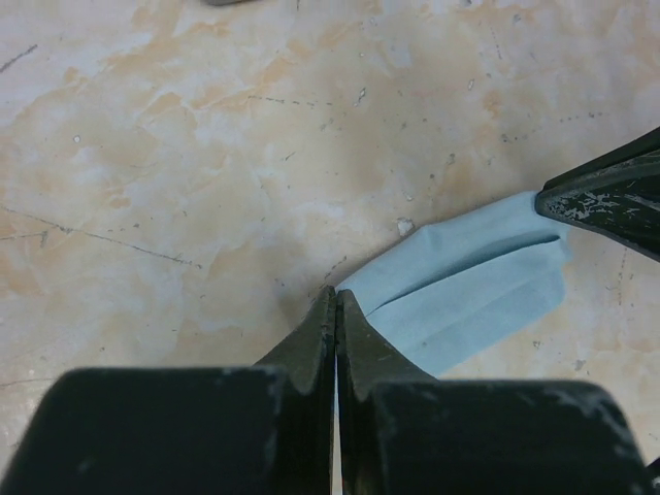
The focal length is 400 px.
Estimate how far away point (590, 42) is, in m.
0.23
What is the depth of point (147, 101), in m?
0.16
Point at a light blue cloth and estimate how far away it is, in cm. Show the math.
Location: (475, 275)
Opposite edges: (434, 223), (500, 339)
Apparent size = √((500 - 434)² + (339 - 223)²) = 133 px
Real size ≈ 6.4 cm
Distance = focal length · real size / apparent size = 400 · 6.4 / 133 = 19.2 cm
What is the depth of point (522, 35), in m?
0.22
